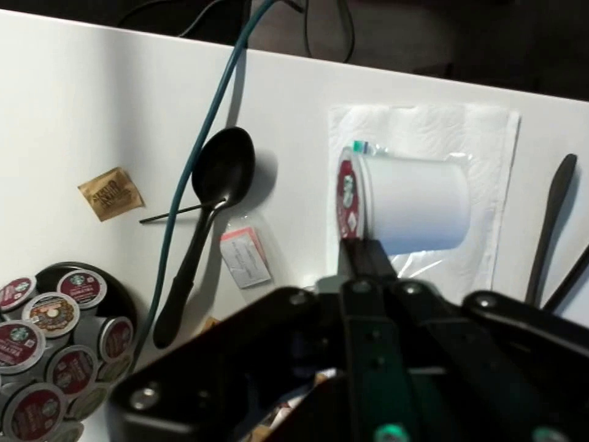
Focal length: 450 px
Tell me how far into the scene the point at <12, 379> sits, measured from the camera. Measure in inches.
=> 14.9 inches
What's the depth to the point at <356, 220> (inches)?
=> 6.8 inches
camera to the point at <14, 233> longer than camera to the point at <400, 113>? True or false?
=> true
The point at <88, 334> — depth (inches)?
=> 18.9 inches
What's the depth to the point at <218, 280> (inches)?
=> 21.5 inches
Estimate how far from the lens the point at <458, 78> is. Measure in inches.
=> 50.4 inches
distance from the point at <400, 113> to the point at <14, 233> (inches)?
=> 19.0 inches
